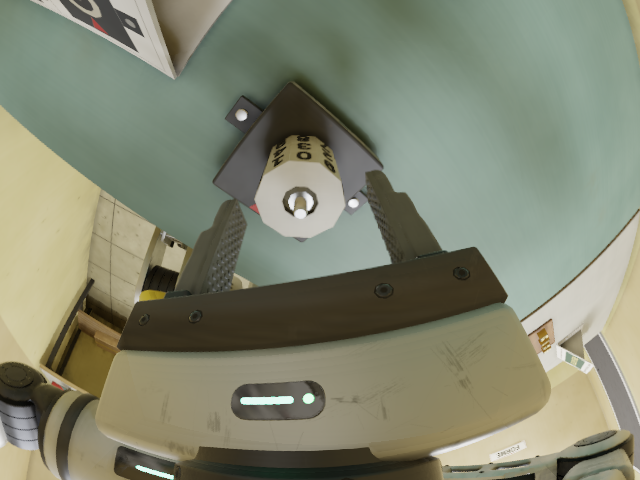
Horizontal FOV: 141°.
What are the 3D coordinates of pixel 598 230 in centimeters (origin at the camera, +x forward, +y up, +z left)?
(29.1, 1.8, -53.0)

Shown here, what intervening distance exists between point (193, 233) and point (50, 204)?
3.156 ft

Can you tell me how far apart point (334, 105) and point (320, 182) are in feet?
0.281

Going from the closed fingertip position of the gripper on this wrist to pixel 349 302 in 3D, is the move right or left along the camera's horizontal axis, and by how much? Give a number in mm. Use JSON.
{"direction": "right", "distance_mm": 17}

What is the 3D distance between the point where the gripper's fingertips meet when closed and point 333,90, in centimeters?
9.9

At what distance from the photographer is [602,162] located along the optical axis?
0.207m

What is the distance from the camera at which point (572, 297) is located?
428 millimetres

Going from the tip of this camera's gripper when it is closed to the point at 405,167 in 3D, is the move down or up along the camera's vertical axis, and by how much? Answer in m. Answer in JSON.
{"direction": "up", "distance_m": 0.042}

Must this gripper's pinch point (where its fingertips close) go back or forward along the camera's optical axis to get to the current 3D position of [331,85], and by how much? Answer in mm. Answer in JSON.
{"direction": "forward", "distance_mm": 26}

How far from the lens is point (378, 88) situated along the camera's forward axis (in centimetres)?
17.9

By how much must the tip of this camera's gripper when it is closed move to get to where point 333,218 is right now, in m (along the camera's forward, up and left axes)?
(0.011, -0.011, -0.018)

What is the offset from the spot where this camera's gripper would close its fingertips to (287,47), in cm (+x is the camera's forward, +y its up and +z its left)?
(0.6, 11.9, 1.4)

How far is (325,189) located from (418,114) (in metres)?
0.119

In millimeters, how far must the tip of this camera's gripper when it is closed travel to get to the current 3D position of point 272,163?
28

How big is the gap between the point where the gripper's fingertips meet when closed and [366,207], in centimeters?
11.3

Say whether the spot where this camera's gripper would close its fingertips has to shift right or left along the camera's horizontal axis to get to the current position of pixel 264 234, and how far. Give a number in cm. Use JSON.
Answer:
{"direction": "left", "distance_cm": 4.7}

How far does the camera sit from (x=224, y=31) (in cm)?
14.2

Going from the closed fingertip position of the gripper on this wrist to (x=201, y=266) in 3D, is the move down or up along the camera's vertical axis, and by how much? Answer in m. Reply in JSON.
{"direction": "down", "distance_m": 0.035}

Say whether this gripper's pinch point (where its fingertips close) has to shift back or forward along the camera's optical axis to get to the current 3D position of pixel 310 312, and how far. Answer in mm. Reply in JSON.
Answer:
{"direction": "back", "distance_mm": 91}

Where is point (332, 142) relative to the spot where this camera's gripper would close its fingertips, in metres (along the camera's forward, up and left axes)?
(0.033, 0.048, -0.019)
